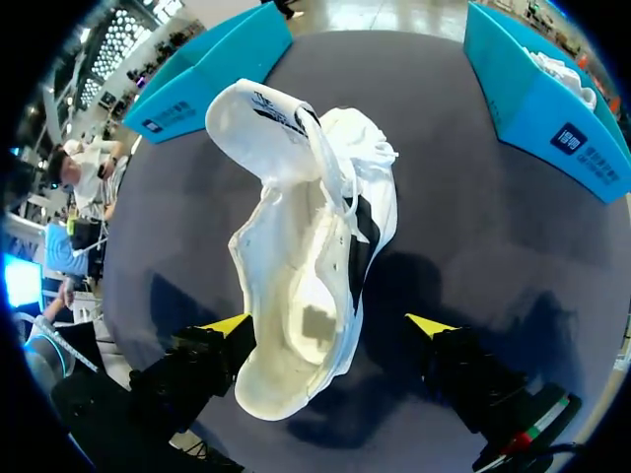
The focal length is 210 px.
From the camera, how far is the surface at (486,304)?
approx. 17 cm
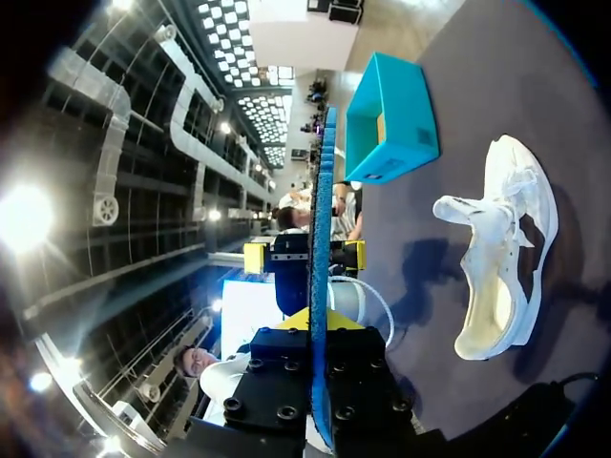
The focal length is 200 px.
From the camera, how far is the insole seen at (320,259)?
approx. 9 cm
